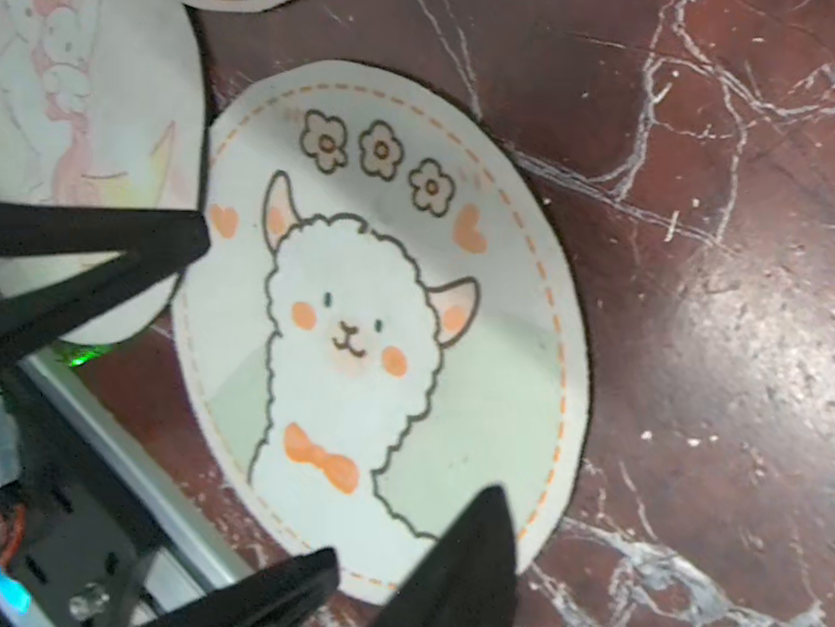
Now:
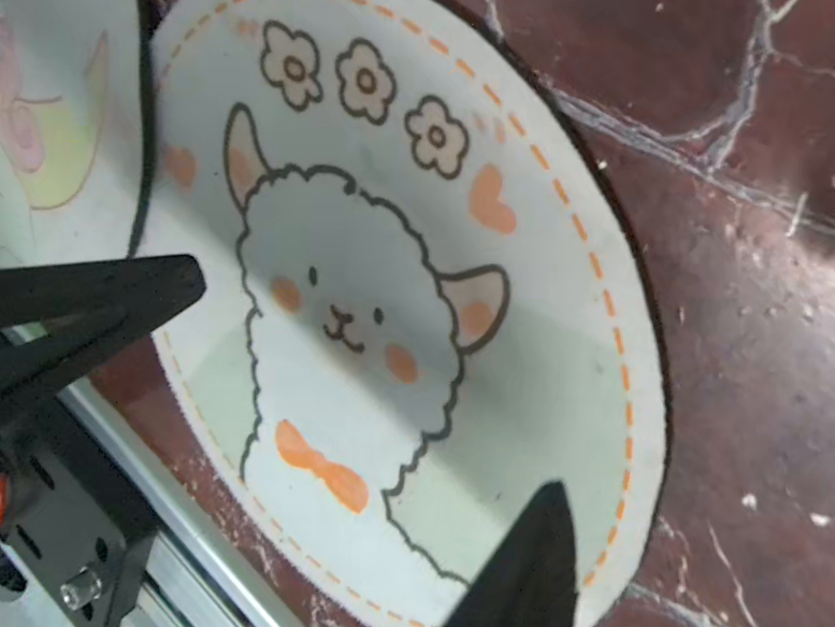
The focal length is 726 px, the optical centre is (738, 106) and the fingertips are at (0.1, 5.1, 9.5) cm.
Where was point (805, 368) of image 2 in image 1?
[681, 331]
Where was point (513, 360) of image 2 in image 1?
[479, 348]
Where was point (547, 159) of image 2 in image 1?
[509, 198]
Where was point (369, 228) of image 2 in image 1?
[375, 258]
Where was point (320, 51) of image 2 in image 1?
[348, 130]
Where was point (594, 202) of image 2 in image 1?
[541, 226]
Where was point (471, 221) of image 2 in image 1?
[453, 246]
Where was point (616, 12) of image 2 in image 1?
[557, 99]
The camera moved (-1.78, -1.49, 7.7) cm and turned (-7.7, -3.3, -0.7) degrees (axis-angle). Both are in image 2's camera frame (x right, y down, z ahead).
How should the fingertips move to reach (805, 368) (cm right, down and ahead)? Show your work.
In image 1: (681, 331)
Lens distortion: small
With the camera's turn undone = (681, 331) rotated by (7.7, 3.3, 0.7) degrees = (722, 227)
Disparity in y = 227 - 368 = -141 px
Pixels from centre = 227 - 106 = 121 px
Depth = (focal length * move down - pixels from centre * move ahead) / disparity = (726 * (-1.49) - 121 * 7.7) / (-141) = (-1081.74 - 931.7) / (-141) = -2013.44 / (-141) = 14.3 cm
Right of the camera ~ 1.3 cm
Down from the camera ~ 4.8 cm
Offset = (right, down, depth) - fingertips = (1.3, 4.8, 14.3) - (0.1, 5.1, 9.5) = (1.2, -0.3, 4.8) cm
If I closed now, would that point be between the fingertips? no
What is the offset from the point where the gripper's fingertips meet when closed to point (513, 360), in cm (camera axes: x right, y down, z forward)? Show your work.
In image 1: (479, 348)
Lens distortion: small
With the camera's turn undone = (479, 348) rotated by (7.7, 3.3, 0.7) degrees = (531, 238)
Disparity in y = 238 - 360 = -122 px
Pixels from centre = 238 - 106 = 132 px
Depth = (focal length * move down - pixels from centre * move ahead) / disparity = (726 * (-1.49) - 132 * 7.7) / (-122) = (-1081.74 - 1016.4) / (-122) = -2098.14 / (-122) = 17.2 cm
Right of the camera ~ -5.3 cm
Down from the camera ~ 5.6 cm
Offset = (right, down, depth) - fingertips = (-5.3, 5.6, 17.2) - (0.1, 5.1, 9.5) = (-5.4, 0.5, 7.7) cm
If I closed now, would that point be between the fingertips? no
